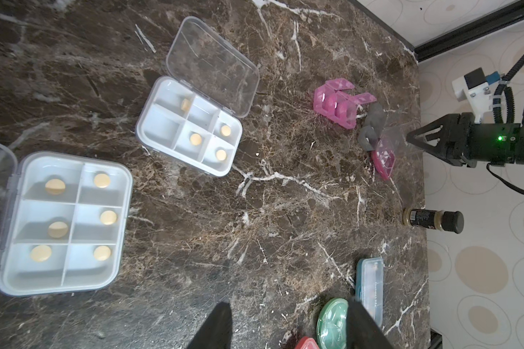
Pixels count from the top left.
**How much should the claw move across and up or down to aim at the white box seen at column 189, row 128?
[A] 99 millimetres to the left and 21 millimetres down [B] 99 millimetres to the right and 21 millimetres up [C] 99 millimetres to the right and 21 millimetres down [D] 99 millimetres to the left and 21 millimetres up**
D

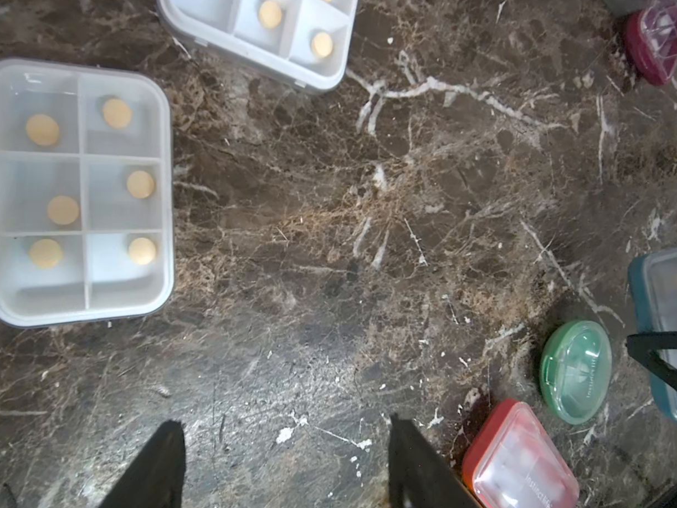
**How much should the claw move across and up or down to aim at the open white pillbox seen at column 80, row 193?
[A] 83 millimetres to the right and 33 millimetres down [B] 83 millimetres to the left and 33 millimetres up [C] 83 millimetres to the right and 33 millimetres up [D] 83 millimetres to the left and 33 millimetres down**
B

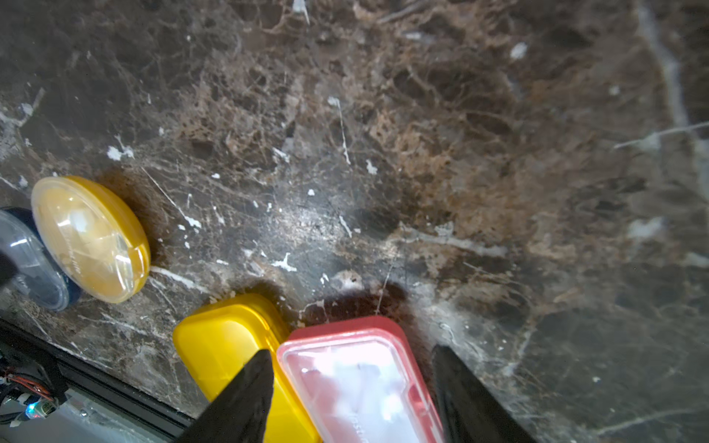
**How much should the claw move across and up or down to aim at the red box seen at column 353, row 384?
[A] 1 millimetre to the left and 31 millimetres up [B] 1 millimetre to the left and 31 millimetres down**
B

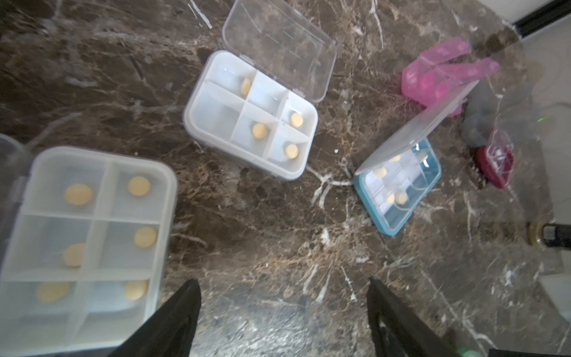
**How much should the claw move across and up or down to aim at the pink box seen at column 432, row 77?
[A] 183 millimetres to the right and 81 millimetres down [B] 183 millimetres to the left and 81 millimetres up [C] 183 millimetres to the left and 81 millimetres down [D] 183 millimetres to the right and 81 millimetres up**
D

